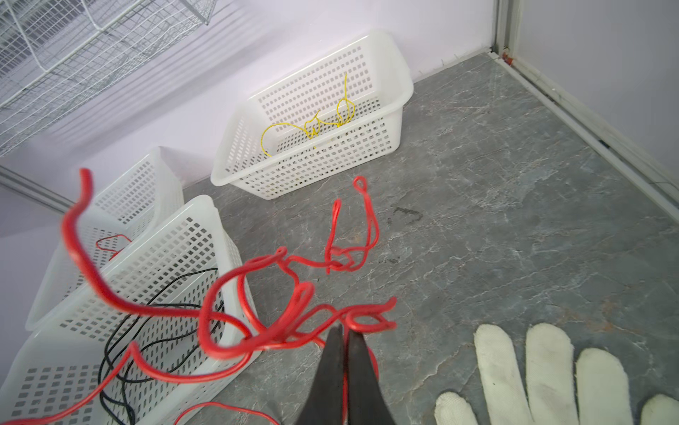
proximity winner the white glove near <602, 377> vs the basket near <307, 160> - the white glove
the basket near <307, 160> real width - 340mm
